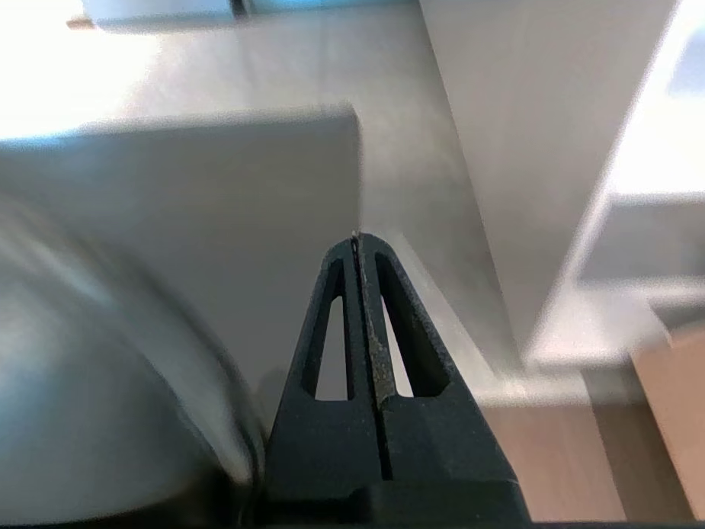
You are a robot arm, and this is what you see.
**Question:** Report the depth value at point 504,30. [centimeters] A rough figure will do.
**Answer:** ~95 cm.

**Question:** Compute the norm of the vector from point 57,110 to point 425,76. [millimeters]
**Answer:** ~1308 mm.

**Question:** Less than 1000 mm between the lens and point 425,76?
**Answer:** No.

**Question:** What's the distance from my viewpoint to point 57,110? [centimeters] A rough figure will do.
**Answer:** ~167 cm.

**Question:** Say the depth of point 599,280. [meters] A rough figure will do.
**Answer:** ~0.93 m.

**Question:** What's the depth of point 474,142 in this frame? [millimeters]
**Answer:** ~1242 mm.

